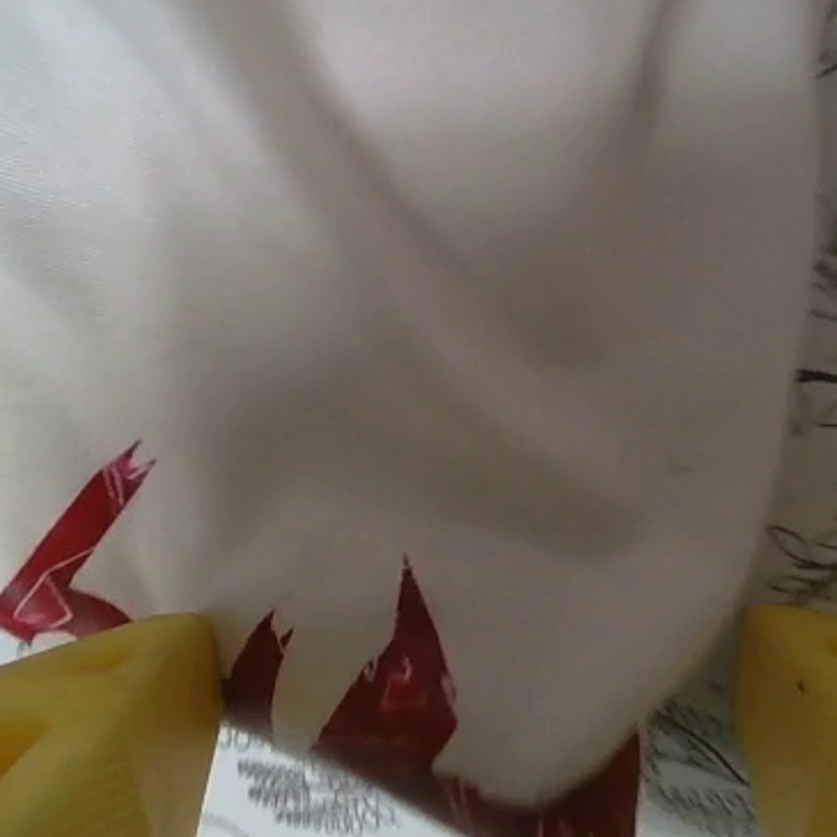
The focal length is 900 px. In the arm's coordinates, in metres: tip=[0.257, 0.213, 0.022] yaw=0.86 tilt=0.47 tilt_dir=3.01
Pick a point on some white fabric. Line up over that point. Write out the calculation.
White fabric: at (191, 111)
Spot straight below the gripper: (476, 652)
Offset right in the image: about -0.033 m
Offset up in the image: about 0.058 m
Image right, in the arm's axes = (cos(yaw), sin(yaw)) = (cos(0.86), sin(0.86)) = (0.652, 0.758)
Image up, in the arm's axes = (-sin(yaw), cos(yaw)) = (-0.758, 0.652)
Move = offset right * image right + offset up * image up = -0.033 * (0.652, 0.758) + 0.058 * (-0.758, 0.652) = (-0.065, 0.013) m
New position = tip + move = (0.257, 0.213) + (-0.065, 0.013) = (0.192, 0.226) m
Length of the move = sqrt((-0.065)^2 + 0.013^2) = 0.066 m
Lined up before the move (within 0.02 m)? 0.066 >= 0.02, so no
